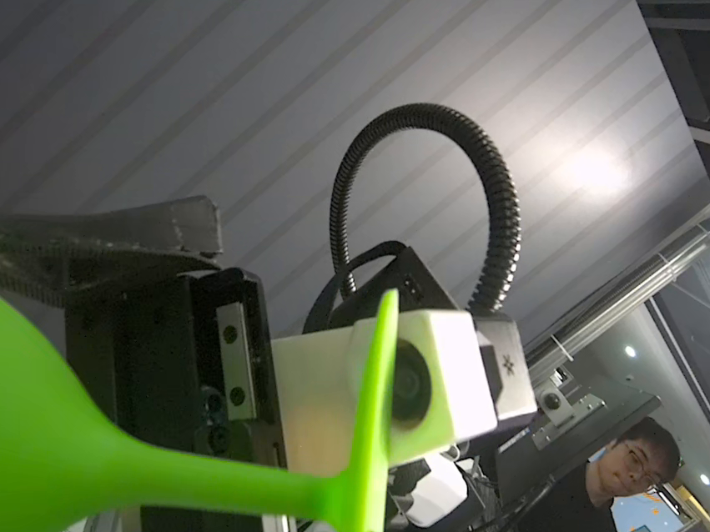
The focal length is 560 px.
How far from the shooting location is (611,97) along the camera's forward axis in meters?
0.729

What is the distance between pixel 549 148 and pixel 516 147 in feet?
0.152

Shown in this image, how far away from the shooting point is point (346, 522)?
8.6cm

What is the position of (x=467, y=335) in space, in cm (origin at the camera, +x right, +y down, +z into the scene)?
(2.9, 1.7, 14.9)

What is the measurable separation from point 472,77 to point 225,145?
312mm

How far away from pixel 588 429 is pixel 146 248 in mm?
732

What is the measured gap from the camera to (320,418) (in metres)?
0.196

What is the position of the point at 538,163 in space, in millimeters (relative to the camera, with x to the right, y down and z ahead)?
(242, -129, 746)

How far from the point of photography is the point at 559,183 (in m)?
0.764

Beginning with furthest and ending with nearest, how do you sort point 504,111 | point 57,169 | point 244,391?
1. point 504,111
2. point 57,169
3. point 244,391

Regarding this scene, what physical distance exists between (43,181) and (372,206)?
15.55 inches

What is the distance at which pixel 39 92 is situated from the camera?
1.991 feet

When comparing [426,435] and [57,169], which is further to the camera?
[57,169]

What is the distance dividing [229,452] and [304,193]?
545 millimetres

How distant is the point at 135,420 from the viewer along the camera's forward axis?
0.190m

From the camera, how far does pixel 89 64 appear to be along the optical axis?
606mm

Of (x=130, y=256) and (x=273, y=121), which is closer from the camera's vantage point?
(x=130, y=256)

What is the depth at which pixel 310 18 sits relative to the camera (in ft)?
2.069

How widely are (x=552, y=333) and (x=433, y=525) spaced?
420 millimetres

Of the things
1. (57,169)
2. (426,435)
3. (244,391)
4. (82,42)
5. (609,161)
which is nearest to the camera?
(426,435)

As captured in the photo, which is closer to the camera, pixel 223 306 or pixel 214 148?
pixel 223 306

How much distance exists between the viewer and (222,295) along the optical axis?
0.670ft

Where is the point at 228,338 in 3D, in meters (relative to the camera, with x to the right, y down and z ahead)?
(-0.046, 0.024, 0.201)
